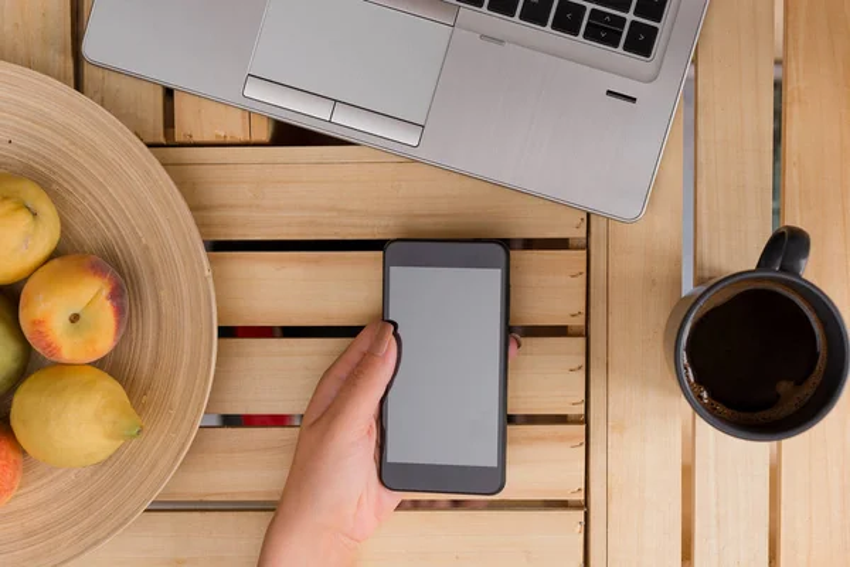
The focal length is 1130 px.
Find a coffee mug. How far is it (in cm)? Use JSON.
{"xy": [761, 346], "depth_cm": 67.0}
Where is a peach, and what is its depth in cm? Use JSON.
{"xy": [74, 309], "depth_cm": 65.3}
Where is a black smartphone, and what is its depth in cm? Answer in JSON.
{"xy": [448, 366], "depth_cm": 71.2}
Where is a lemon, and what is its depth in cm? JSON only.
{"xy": [72, 416], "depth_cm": 64.6}
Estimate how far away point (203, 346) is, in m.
0.696
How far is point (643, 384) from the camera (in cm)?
72.0
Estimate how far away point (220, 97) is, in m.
0.707
